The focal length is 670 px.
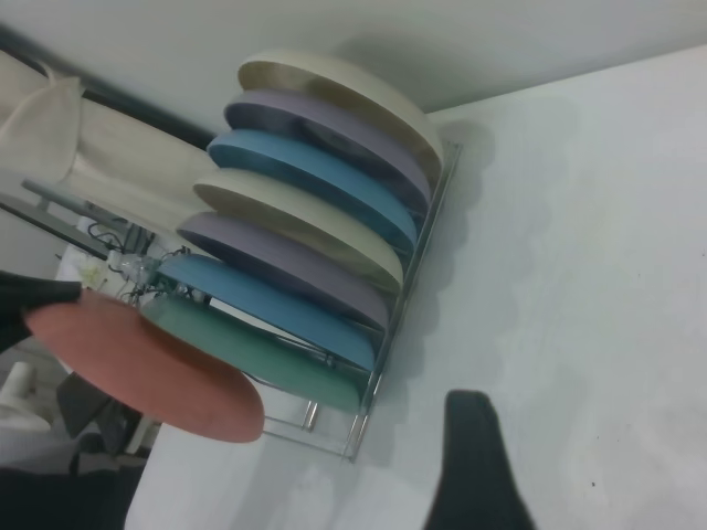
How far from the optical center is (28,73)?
89.1 centimetres

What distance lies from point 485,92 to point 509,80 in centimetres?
3.4

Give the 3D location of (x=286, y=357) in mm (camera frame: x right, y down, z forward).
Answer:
(-44, 63, 487)

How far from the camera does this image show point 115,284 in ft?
6.651

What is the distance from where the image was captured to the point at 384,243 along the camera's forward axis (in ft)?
1.728

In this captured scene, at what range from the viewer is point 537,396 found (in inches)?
17.04

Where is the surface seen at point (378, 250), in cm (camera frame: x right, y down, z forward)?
(2.4, -1.6, 51.6)

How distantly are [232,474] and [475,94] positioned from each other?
1.543 feet

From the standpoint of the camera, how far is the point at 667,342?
14.71 inches

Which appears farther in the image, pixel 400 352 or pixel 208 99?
pixel 208 99

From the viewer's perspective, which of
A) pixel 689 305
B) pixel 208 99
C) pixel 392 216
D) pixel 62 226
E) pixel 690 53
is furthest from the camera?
pixel 62 226

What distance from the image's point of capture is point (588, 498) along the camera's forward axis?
0.377 metres

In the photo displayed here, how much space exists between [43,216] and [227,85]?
1251 mm

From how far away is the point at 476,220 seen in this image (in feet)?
1.813

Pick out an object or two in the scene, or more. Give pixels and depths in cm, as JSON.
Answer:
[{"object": "pink plate", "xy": [150, 370], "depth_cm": 46.1}, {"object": "plate rack", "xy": [381, 364], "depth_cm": 56.9}]

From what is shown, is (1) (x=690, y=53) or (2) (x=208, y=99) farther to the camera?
(2) (x=208, y=99)

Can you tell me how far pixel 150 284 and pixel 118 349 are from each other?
101.1 cm

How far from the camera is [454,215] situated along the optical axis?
22.81 inches
